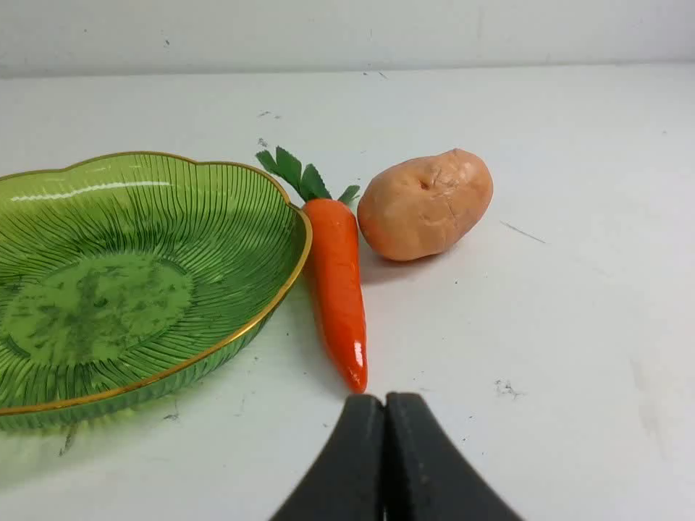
Q: In this photo, does the point at (262, 489) lie less than 19 cm from the point the shot was taken from? (yes/no)
A: no
Q: Okay, the point at (79, 257) versus the point at (587, 122): which one's closer to the camera? Answer in a sentence.
A: The nearer to the camera, of the point at (79, 257) and the point at (587, 122), is the point at (79, 257).
Q: Tell me the distance from the camera to the point at (466, 25). In cm, please. Answer in a sentence.
A: The distance between the camera and the point at (466, 25) comes out to 72.2 cm.
Q: Is it the point at (368, 482) or the point at (161, 420) that's closer to the camera? Answer in a sentence.
A: For the point at (368, 482) versus the point at (161, 420), closer to the camera is the point at (368, 482).
